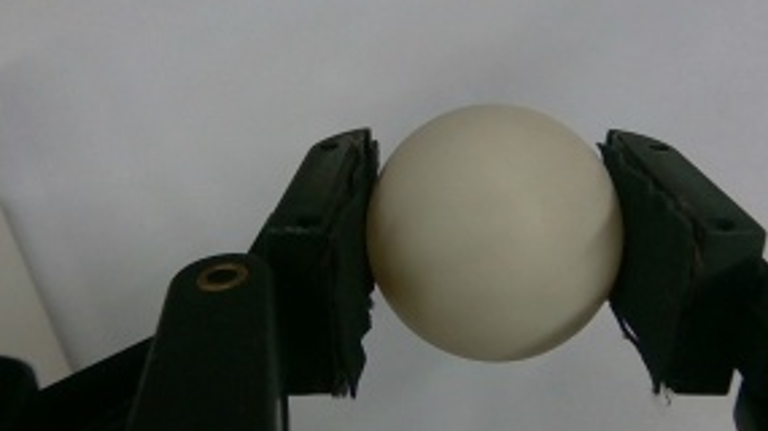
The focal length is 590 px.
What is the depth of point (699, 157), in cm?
21.7
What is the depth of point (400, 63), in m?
0.237
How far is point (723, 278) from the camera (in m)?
0.072
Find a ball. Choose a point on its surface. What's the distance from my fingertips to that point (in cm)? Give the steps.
Where the fingertips would meet: at (483, 198), depth ≈ 11.4 cm
Ball: at (494, 224), depth ≈ 8.2 cm
Ahead = object depth − fingertip depth = 8.2 − 11.4 = -3.2 cm
Right of the fingertips ≈ -0.1 cm
Down from the fingertips ≈ 0.2 cm
Total distance = √(ahead² + right² + down²) = √((-3.2)² + (-0.1)² + 0.2²) = 3.2 cm
